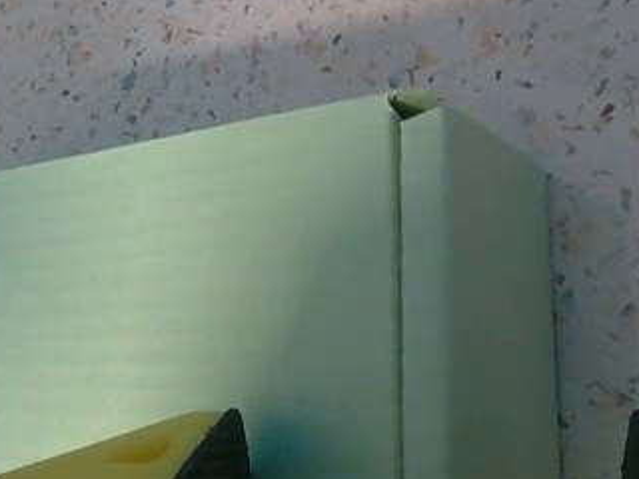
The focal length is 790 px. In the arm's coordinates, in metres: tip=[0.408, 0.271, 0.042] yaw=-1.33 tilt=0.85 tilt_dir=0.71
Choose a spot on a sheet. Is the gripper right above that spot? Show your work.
Sheet: at (142, 294)
Spot straight below the gripper: (435, 452)
Offset right in the image ~ -0.040 m
Offset up in the image ~ 0.020 m
Image right, in the arm's axes = (cos(yaw), sin(yaw)) = (cos(-1.33), sin(-1.33)) = (0.238, -0.971)
Image up, in the arm's axes = (-sin(yaw), cos(yaw)) = (0.971, 0.238)
Move = offset right * image right + offset up * image up = -0.040 * (0.238, -0.971) + 0.020 * (0.971, 0.238) = (0.010, 0.044) m
Target = tip + move = (0.408, 0.271) + (0.010, 0.044) = (0.418, 0.315) m
Distance to move = sqrt(0.010**2 + 0.044**2) = 0.045 m
Lined up (within 0.02 m)? 0.045 >= 0.02, so no
